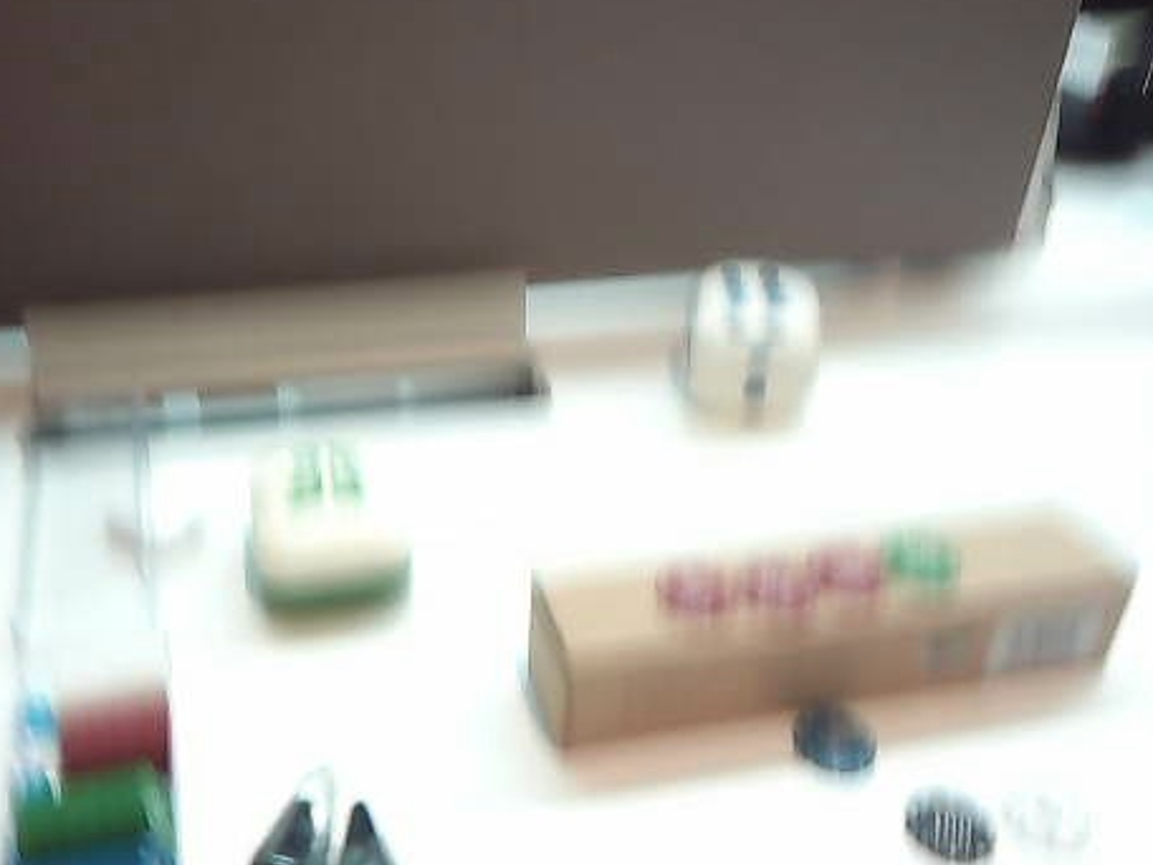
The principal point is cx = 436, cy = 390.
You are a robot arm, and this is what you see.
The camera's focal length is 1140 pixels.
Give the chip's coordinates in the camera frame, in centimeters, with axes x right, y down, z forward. [19.2, 16.8, 55.6]
